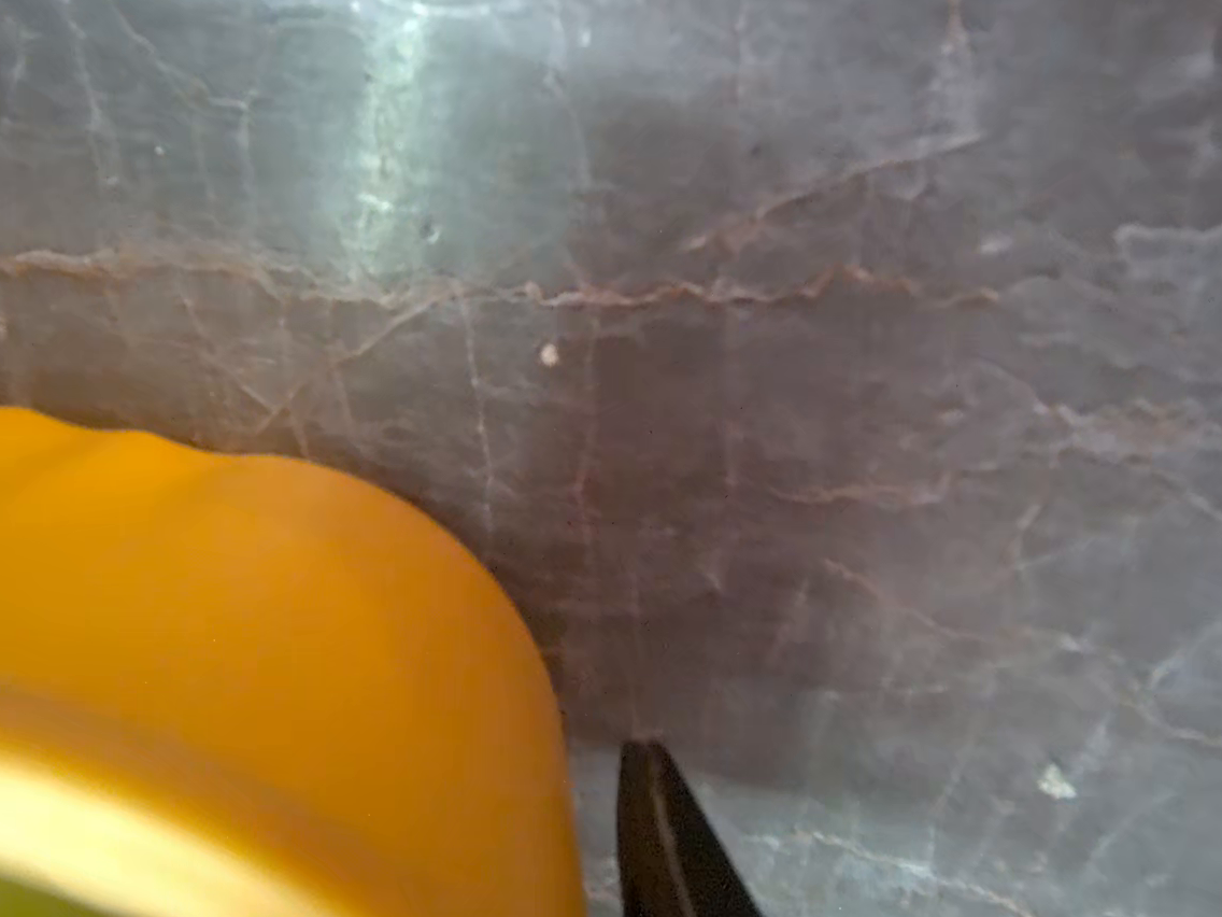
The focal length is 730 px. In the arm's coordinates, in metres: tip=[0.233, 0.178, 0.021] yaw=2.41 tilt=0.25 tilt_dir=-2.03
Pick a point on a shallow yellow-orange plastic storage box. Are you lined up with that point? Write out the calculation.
Shallow yellow-orange plastic storage box: pixel (350, 775)
Going straight down, the gripper lands at: (530, 724)
Gap right in the picture ≈ -0.014 m
Gap up in the picture ≈ 0.025 m, ignoring height (the point only appears below the landing spot because of the viewpoint)
Picture right, in the arm's axes = (cos(yaw), sin(yaw)) = (cos(2.41), sin(2.41)) = (-0.744, 0.668)
Picture up, in the arm's axes = (-sin(yaw), cos(yaw)) = (-0.668, -0.744)
Move = gap right × picture right + gap up × picture up = -0.014 × (-0.744, 0.668) + 0.025 × (-0.668, -0.744) = (-0.006, -0.028) m
New position = tip + move = (0.233, 0.178) + (-0.006, -0.028) = (0.227, 0.150) m
Length of the move = √((-0.006)² + (-0.028)²) = 0.029 m
Lined up (within 0.02 m)? 0.029 ≥ 0.02, so no
